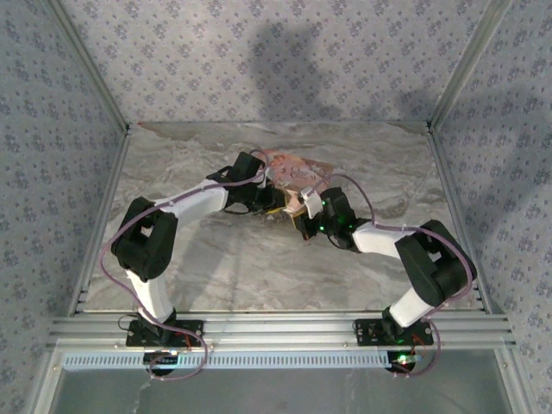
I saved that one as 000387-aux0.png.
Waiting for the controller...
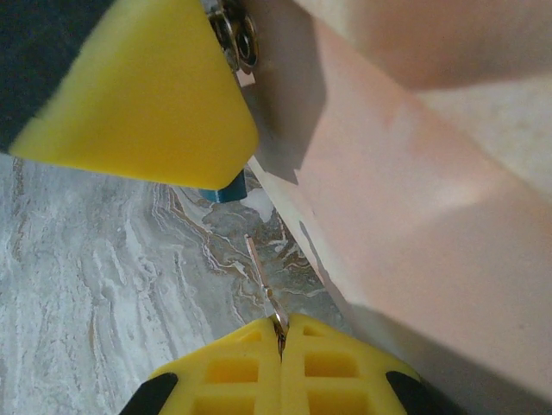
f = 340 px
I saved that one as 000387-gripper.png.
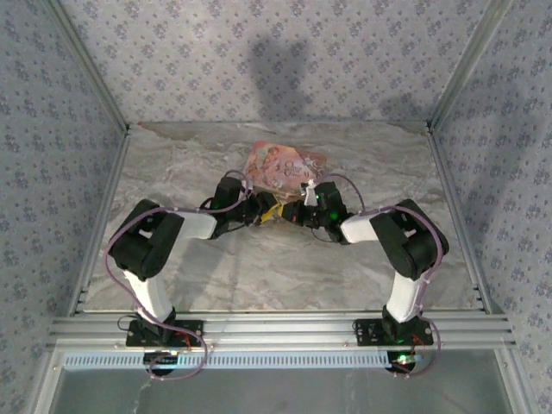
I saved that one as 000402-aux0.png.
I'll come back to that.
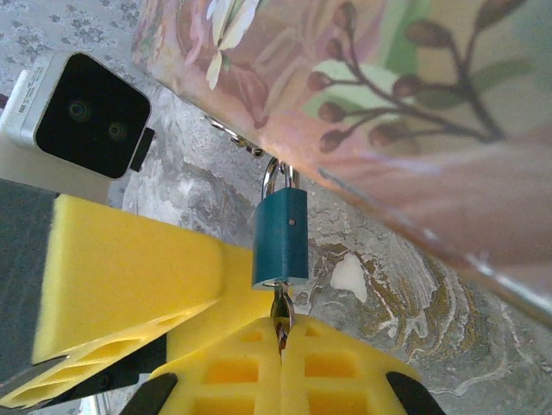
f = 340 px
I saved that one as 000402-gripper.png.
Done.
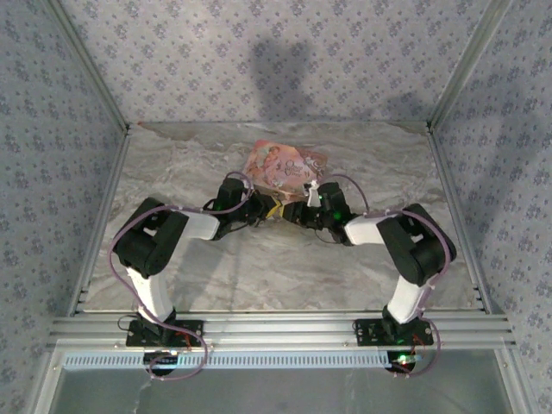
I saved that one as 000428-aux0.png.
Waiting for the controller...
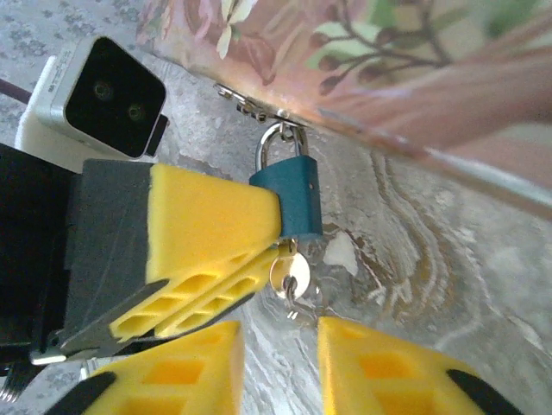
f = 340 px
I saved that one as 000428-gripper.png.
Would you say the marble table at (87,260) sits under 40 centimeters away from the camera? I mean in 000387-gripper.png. yes
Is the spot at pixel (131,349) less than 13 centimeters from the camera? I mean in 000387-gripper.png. no
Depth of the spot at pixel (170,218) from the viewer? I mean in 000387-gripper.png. 19.3 centimeters
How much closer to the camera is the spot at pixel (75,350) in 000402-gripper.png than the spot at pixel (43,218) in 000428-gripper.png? 4.8 centimeters
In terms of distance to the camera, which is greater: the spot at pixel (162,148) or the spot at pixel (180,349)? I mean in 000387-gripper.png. the spot at pixel (180,349)
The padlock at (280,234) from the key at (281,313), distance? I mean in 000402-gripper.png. 2.2 centimeters
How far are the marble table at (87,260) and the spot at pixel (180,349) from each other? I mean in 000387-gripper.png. 8.4 centimeters
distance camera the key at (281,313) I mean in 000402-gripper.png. 9.1 centimeters
